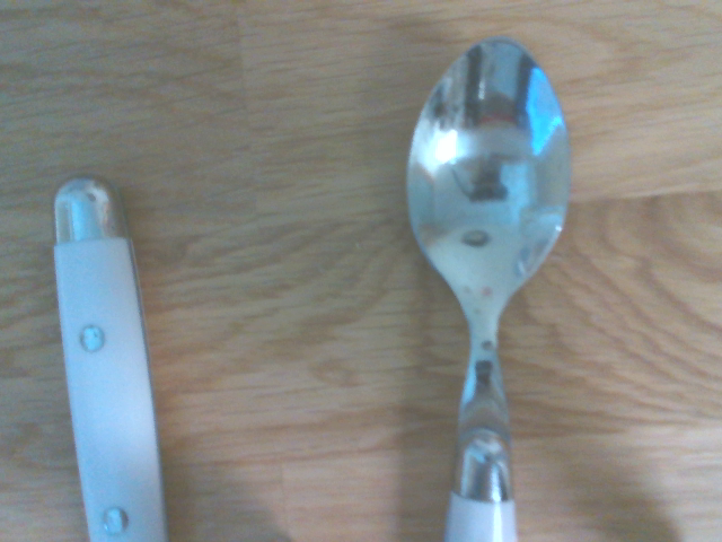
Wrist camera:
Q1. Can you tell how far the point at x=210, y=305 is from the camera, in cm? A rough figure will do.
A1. approx. 15 cm

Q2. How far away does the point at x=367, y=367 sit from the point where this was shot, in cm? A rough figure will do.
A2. approx. 15 cm

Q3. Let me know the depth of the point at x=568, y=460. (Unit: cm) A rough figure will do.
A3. approx. 15 cm

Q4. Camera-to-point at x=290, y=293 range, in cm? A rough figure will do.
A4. approx. 15 cm

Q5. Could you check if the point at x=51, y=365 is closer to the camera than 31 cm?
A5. yes

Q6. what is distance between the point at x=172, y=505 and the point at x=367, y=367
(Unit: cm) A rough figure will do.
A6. approx. 5 cm

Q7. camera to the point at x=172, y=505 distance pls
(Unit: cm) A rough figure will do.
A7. approx. 15 cm

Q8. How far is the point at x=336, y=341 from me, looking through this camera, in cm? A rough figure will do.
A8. approx. 15 cm

